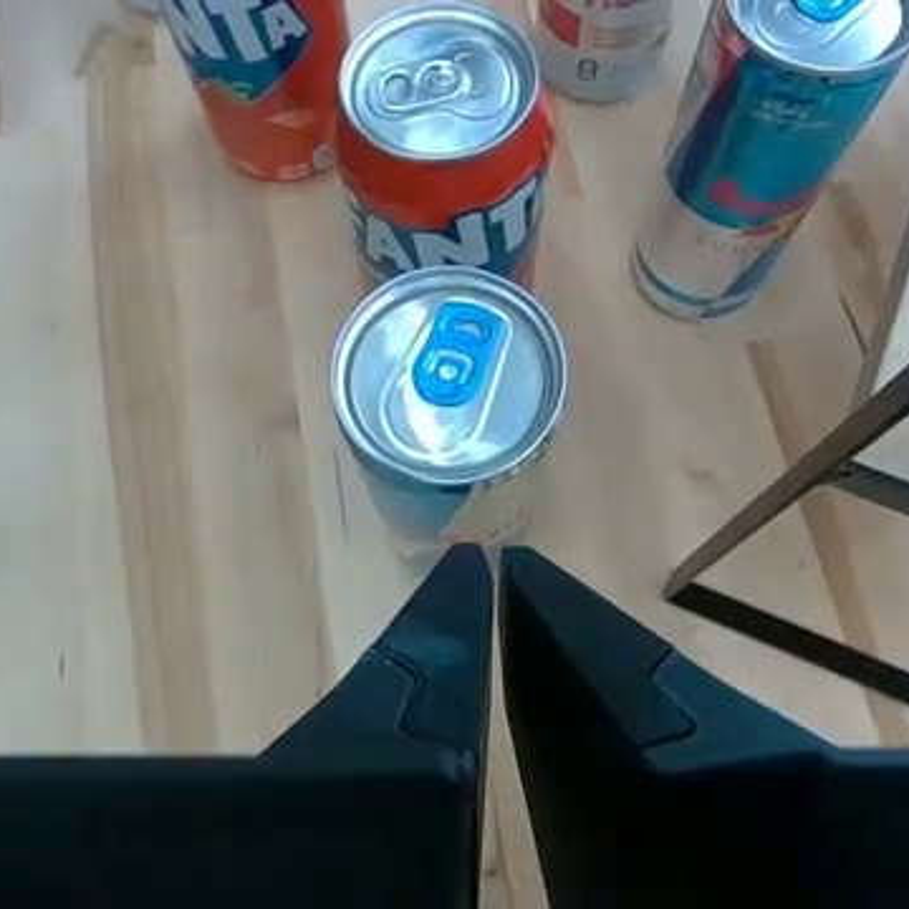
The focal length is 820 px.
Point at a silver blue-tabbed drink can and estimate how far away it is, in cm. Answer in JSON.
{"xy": [796, 61], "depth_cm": 20.5}
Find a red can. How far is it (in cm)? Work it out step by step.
Location: (443, 124)
Endpoints: (336, 138), (551, 146)
Apparent span = √((551 - 336)² + (146 - 138)²) = 215 px
Real span ≈ 6.0 cm
Depth = focal length · real span / apparent span = 820 · 6.0 / 215 = 22.9 cm
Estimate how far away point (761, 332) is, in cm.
32.3
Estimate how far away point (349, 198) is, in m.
0.242
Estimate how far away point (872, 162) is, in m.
0.346
